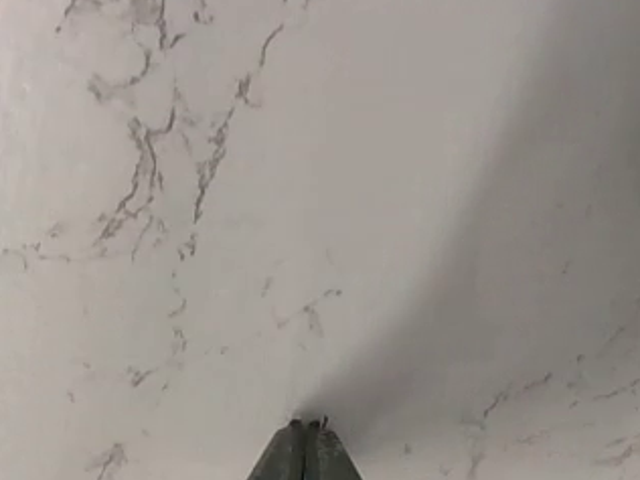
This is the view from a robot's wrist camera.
Say whether the spot at <329, 402> is located less than 30 cm from the camera that shot this. Answer in JSON. -> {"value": true}
From where this photo was taken, how far away is the spot at <219, 100>? Measure in centimeters. Answer in JSON. -> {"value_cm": 12.5}
Can you tell how far the spot at <529, 381> is from the camera? Measure in centimeters. Answer in JSON. -> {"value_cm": 14.0}
camera to the spot at <630, 207> distance pls
Measure in centimeters. Answer in JSON. -> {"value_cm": 12.7}
Where along the depth axis is the spot at <505, 310>, counting from the camera? Measure in centimeters. Answer in JSON. -> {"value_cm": 13.5}
Tell me how far into the scene the spot at <529, 73> sits, measured from the camera. Measure in centimeters. Answer in JSON. -> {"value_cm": 12.1}
